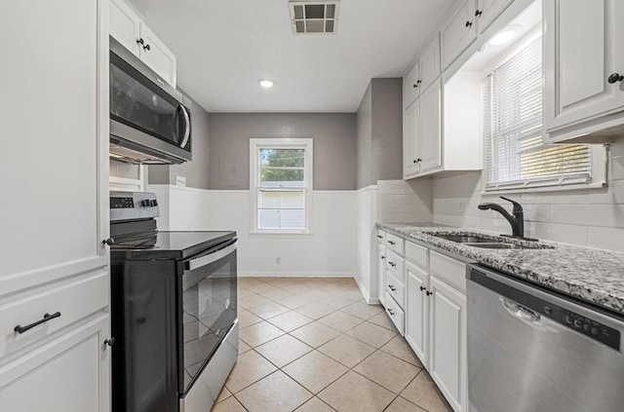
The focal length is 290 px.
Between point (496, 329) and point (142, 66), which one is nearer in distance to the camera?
point (496, 329)

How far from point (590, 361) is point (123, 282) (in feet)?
5.18

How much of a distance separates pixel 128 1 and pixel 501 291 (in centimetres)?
277

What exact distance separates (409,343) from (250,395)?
1.15m

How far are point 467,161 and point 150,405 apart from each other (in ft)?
8.19

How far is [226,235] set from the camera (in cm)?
183

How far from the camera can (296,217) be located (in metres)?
4.47

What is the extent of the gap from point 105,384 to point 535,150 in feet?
8.04

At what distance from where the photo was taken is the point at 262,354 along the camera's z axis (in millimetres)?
2176

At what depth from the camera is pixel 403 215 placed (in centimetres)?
318

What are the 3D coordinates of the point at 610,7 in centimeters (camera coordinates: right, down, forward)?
(99, -66, 96)

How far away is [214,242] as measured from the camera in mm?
1579

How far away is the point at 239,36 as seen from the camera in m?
2.43

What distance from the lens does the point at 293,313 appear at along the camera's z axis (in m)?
2.97

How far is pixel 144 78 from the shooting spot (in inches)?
56.6

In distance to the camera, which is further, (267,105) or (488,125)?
(267,105)

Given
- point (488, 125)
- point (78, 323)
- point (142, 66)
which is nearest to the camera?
point (78, 323)

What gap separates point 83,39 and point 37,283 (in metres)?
0.80

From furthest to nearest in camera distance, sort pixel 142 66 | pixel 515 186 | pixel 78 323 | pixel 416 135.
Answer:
pixel 416 135 → pixel 515 186 → pixel 142 66 → pixel 78 323

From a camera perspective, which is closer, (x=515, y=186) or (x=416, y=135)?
(x=515, y=186)

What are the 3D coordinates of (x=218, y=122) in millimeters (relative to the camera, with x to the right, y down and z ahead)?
(-1422, -1281, 4414)

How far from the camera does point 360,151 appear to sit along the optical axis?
13.3 ft

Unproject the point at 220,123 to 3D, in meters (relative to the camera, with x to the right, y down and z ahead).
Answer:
(-1.39, -1.27, 4.42)
